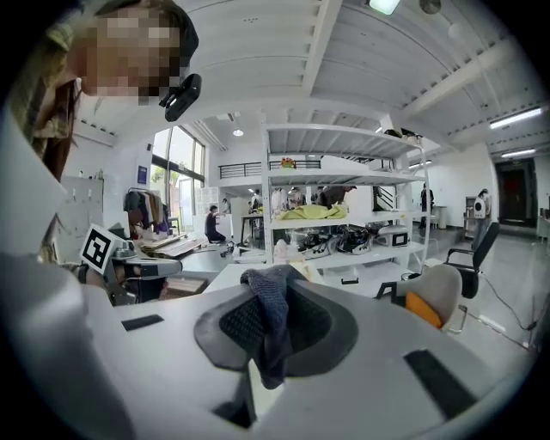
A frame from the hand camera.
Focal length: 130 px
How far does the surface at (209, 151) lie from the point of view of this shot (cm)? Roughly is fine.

595 cm.

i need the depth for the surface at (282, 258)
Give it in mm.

1187 mm.

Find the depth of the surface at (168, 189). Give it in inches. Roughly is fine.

142 in.

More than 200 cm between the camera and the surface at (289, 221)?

No.

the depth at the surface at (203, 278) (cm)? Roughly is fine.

159 cm.

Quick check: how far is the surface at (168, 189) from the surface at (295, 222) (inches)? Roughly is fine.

187 in.

